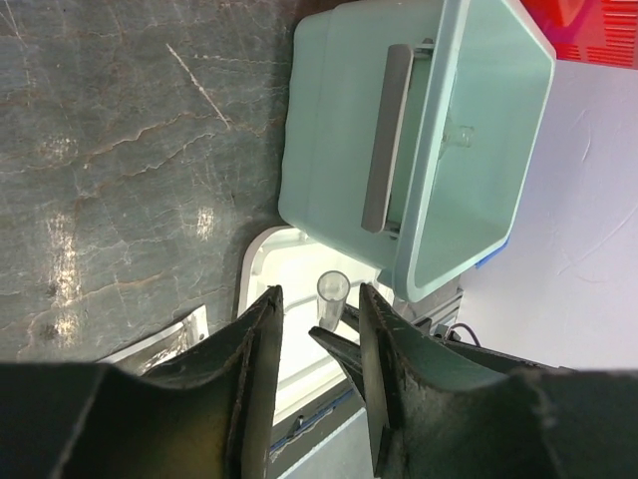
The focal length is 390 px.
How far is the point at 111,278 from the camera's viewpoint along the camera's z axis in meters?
0.248

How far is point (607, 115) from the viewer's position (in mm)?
737

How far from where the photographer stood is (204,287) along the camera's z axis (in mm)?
311

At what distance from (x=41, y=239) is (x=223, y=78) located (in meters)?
0.153

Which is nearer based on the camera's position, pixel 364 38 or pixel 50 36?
pixel 50 36

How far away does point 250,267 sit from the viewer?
0.328 meters

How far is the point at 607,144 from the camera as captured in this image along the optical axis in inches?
29.24

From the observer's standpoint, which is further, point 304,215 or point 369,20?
point 304,215

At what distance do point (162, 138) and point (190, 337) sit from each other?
15.6cm

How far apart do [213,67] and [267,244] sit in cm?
14.6

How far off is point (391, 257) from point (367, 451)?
61.0 cm

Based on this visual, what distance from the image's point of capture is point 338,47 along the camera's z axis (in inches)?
10.68

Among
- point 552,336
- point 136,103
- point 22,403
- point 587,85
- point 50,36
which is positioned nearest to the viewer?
point 22,403

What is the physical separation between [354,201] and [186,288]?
0.470ft

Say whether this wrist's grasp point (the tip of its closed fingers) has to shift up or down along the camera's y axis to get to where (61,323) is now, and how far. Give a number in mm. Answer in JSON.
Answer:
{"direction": "down", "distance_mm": 30}

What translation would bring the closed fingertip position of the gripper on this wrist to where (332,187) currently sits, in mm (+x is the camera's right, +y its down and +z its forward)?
(8, -59, 141)

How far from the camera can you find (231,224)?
1.030 feet

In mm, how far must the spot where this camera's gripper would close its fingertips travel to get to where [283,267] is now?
227

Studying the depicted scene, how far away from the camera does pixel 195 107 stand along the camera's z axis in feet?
0.854

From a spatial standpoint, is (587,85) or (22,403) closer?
(22,403)

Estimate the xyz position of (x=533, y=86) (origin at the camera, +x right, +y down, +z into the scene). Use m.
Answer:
(0.230, -0.170, 0.426)

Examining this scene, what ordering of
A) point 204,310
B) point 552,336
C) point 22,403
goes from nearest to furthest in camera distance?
point 22,403 < point 204,310 < point 552,336

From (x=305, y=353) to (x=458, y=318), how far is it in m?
0.633

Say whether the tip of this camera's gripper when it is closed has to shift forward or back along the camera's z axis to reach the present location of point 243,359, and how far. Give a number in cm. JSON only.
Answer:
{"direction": "back", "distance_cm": 7.1}

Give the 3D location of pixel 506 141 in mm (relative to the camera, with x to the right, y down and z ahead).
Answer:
(211, -115, 450)

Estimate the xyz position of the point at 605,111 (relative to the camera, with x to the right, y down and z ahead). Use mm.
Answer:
(536, -247, 738)

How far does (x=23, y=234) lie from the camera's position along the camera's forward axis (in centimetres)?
20.3
